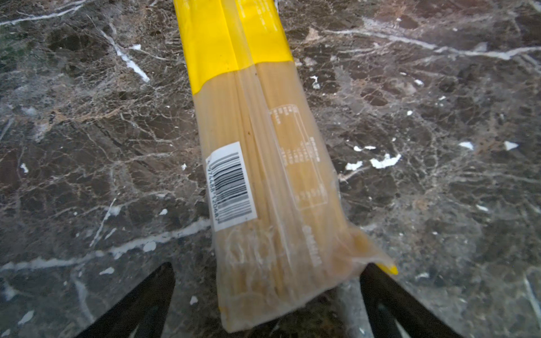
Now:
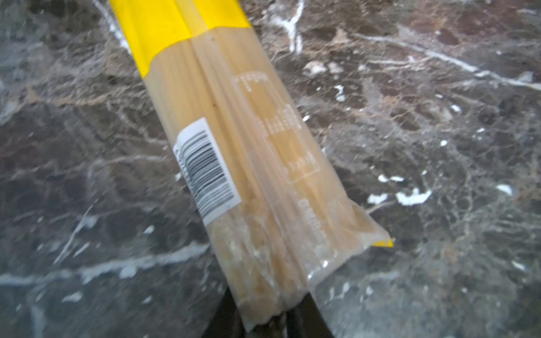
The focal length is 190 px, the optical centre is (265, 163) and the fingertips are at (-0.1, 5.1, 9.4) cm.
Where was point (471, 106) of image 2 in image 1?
[433, 78]
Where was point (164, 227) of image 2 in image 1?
[175, 208]
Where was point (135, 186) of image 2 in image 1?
[149, 178]
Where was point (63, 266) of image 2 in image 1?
[97, 248]
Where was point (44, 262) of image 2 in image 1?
[82, 246]
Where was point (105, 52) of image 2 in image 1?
[115, 73]
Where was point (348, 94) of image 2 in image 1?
[323, 82]
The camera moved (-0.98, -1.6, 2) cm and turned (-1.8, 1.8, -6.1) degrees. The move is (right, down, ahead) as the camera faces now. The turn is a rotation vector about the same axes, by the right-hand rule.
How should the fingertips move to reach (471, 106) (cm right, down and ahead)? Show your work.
Match in image 1: (433, 78)
Lens distortion: small
With the camera's turn undone = (433, 78) rotated by (1.8, -1.8, 6.1) degrees = (433, 91)
Shift in x = 433 − 471 = -38 px
Pixels from centre = 433 − 265 = 168 px
Depth = (focal length × move right − pixels from centre × move ahead) / shift = (190 × (-0.98) − 168 × 2) / (-38) = (-186.2 − 336) / (-38) = -522.2 / (-38) = 13.7 cm
Right of the camera ≈ 14.9 cm
Down from the camera ≈ -3.8 cm
Offset = (right, down, depth) − fingertips = (14.9, -3.8, 13.7) − (-0.1, 5.1, 9.4) = (15.0, -8.9, 4.3) cm
Between the fingers? no
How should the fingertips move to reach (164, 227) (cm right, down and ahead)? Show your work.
Match in image 1: (175, 208)
Lens distortion: small
With the camera's turn undone = (175, 208) rotated by (1.8, -1.8, 6.1) degrees = (164, 192)
Shift in y = 192 − 227 = -35 px
Pixels from centre = 192 − 163 = 29 px
Depth = (focal length × move down − pixels from centre × move ahead) / shift = (190 × (-1.6) − 29 × 2) / (-35) = (-304 − 58) / (-35) = -362 / (-35) = 10.3 cm
Right of the camera ≈ -5.5 cm
Down from the camera ≈ 3.2 cm
Offset = (right, down, depth) − fingertips = (-5.5, 3.2, 10.3) − (-0.1, 5.1, 9.4) = (-5.4, -1.9, 0.9) cm
Between the fingers? no
